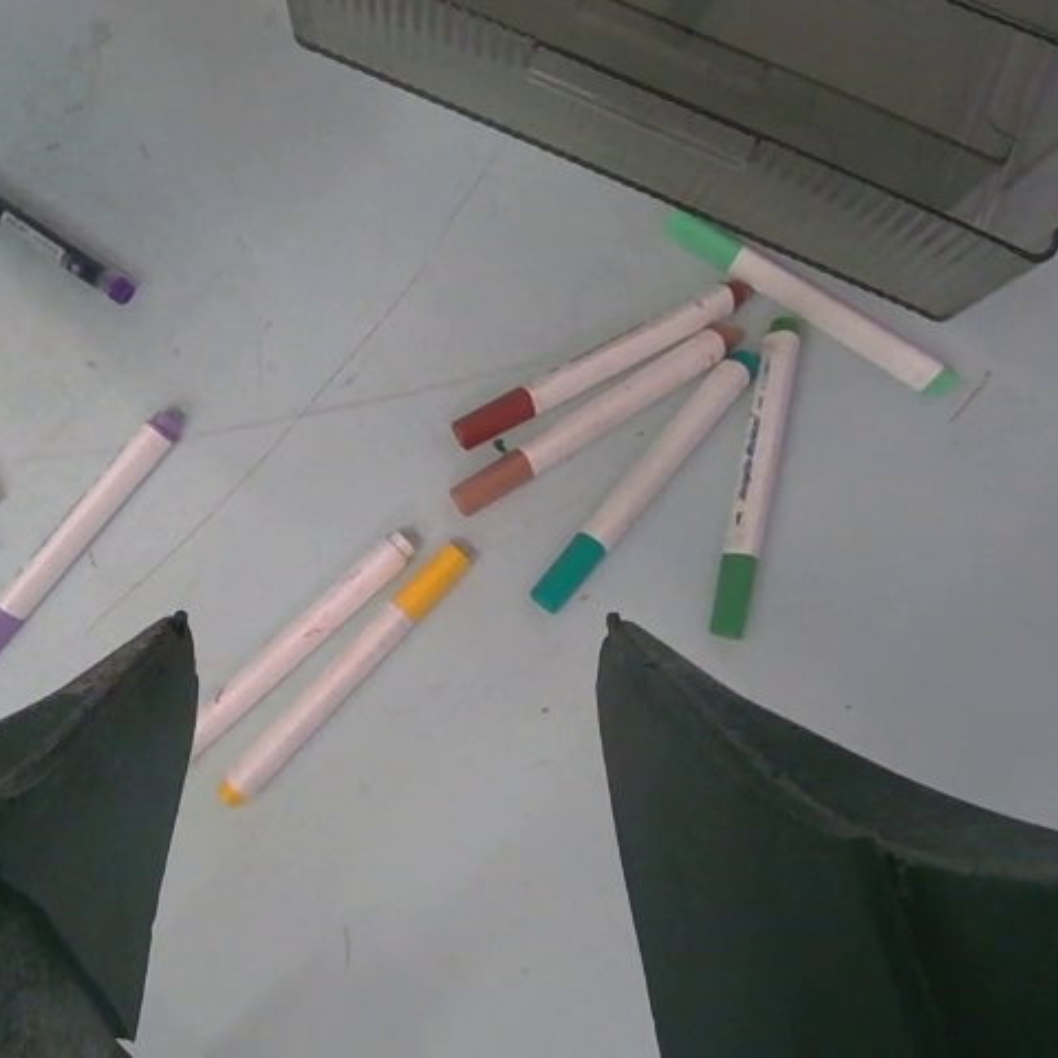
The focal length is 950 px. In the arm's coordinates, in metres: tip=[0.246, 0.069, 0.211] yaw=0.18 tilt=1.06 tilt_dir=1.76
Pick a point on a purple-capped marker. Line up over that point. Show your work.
Purple-capped marker: at (16, 600)
Where the gripper would land: (405, 666)
Gap right in the picture ≈ -0.141 m
Gap up in the picture ≈ 0.024 m
Picture right, in the arm's axes = (cos(yaw), sin(yaw)) = (cos(0.18), sin(0.18)) = (0.984, 0.179)
Picture up, in the arm's axes = (-sin(yaw), cos(yaw)) = (-0.179, 0.984)
Move = gap right × picture right + gap up × picture up = -0.141 × (0.984, 0.179) + 0.024 × (-0.179, 0.984) = (-0.143, -0.002) m
Goal = tip + move = (0.246, 0.069) + (-0.143, -0.002) = (0.103, 0.067) m
Length of the move = √((-0.143)² + (-0.002)²) = 0.143 m
Lined up before the move (within 0.02 m)? 0.143 ≥ 0.02, so no
